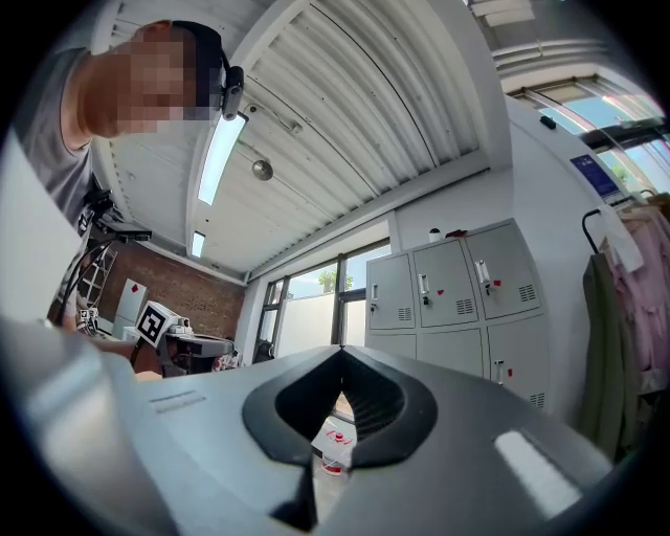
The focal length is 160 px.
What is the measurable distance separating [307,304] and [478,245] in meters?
2.535

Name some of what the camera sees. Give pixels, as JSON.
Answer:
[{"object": "water bottle", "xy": [334, 450]}]

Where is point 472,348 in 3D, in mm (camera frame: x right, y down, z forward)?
(561, 346, 490)

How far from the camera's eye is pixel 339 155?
1.374m

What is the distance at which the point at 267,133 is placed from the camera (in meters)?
1.172

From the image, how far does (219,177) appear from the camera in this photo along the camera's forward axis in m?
1.192

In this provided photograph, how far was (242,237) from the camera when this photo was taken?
2.760 m

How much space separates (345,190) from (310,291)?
5.907ft

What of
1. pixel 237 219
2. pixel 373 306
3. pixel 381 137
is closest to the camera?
pixel 373 306

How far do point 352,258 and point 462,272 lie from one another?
1771mm

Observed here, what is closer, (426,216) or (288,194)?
(426,216)

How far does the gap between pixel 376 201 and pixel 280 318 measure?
2.819 meters

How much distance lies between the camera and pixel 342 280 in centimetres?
225.0

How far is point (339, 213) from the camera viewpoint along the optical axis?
6.879 ft

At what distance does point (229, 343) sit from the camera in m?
0.253

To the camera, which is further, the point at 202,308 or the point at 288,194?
the point at 202,308

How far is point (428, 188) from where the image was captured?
137.8 centimetres

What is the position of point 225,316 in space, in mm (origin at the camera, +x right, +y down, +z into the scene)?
(-3250, 1514, 3925)
